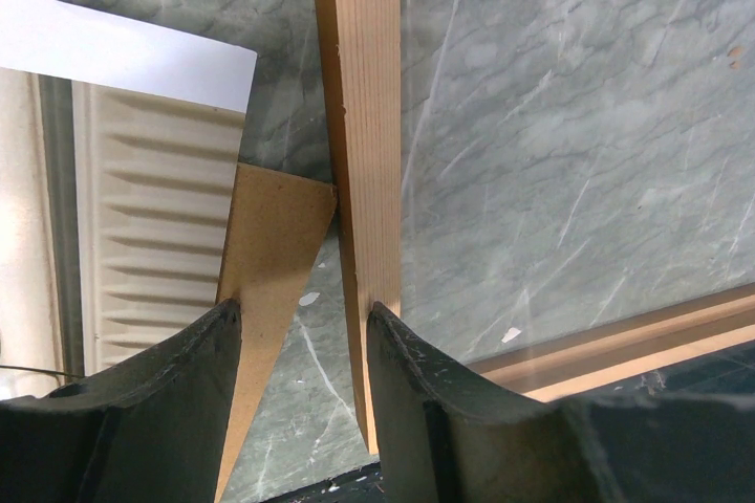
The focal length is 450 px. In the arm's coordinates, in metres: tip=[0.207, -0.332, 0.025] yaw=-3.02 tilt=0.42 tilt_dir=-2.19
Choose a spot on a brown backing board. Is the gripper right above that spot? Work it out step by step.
Brown backing board: pixel (284, 204)
Where the gripper would land: (297, 292)
Offset right in the picture ≈ -0.004 m
Offset up in the picture ≈ 0.035 m
Picture right, in the arm's axes = (cos(yaw), sin(yaw)) = (cos(-3.02), sin(-3.02)) = (-0.993, -0.121)
Picture up, in the arm's axes = (-sin(yaw), cos(yaw)) = (0.121, -0.993)
Move = offset right × picture right + offset up × picture up = -0.004 × (-0.993, -0.121) + 0.035 × (0.121, -0.993) = (0.008, -0.034) m
Goal = tip + move = (0.207, -0.332) + (0.008, -0.034) = (0.215, -0.366) m
Distance to move = √(0.008² + (-0.034)²) = 0.035 m
Lined up (within 0.02 m)? 0.035 ≥ 0.02, so no
